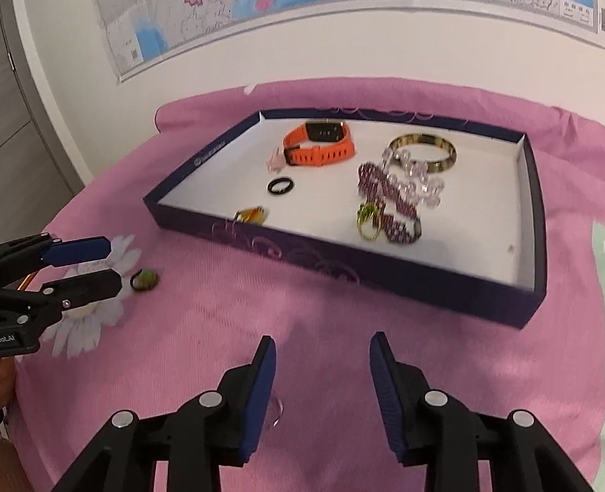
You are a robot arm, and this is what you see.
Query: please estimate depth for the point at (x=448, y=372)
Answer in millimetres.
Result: The depth is 116 millimetres.
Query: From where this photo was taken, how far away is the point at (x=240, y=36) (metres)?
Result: Roughly 0.373 metres.
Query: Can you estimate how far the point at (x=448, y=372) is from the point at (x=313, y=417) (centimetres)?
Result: It comes to 6.5 centimetres.
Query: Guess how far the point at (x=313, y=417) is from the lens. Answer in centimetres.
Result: Estimated at 11.7 centimetres.
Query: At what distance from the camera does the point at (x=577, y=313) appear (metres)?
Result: It's 0.112 metres away.
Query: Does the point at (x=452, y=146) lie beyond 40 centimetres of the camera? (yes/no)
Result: no
